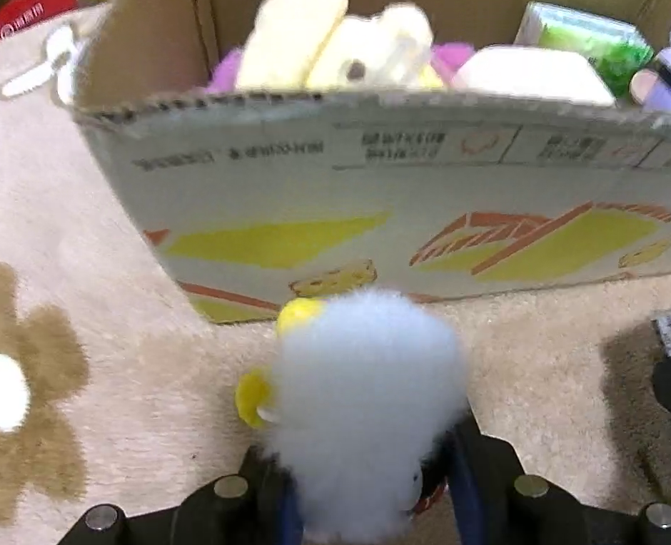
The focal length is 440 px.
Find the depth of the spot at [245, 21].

Measured from the camera, the spot at [245, 21] is 20.2 centimetres away.

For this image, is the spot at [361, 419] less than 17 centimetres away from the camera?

Yes

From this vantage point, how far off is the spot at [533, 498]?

In camera coordinates, the spot at [533, 498] has a depth of 6.6 centimetres.

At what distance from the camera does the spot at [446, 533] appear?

From the viewpoint of this photo, the spot at [446, 533] is 13.7 centimetres away.

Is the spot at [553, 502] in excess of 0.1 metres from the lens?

No

